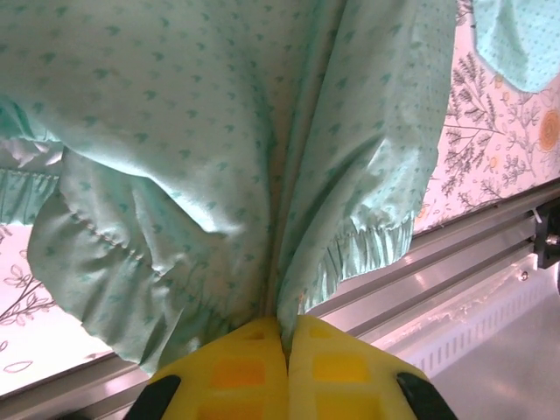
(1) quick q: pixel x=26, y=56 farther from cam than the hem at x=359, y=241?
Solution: no
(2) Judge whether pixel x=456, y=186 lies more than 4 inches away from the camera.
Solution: yes
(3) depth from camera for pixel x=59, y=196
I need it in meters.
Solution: The camera is 0.117 meters from pixel x=59, y=196.
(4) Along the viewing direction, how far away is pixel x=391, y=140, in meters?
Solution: It's about 0.141 meters away.
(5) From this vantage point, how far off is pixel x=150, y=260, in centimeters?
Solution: Roughly 12.0 centimeters.
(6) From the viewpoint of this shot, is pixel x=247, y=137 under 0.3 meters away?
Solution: yes
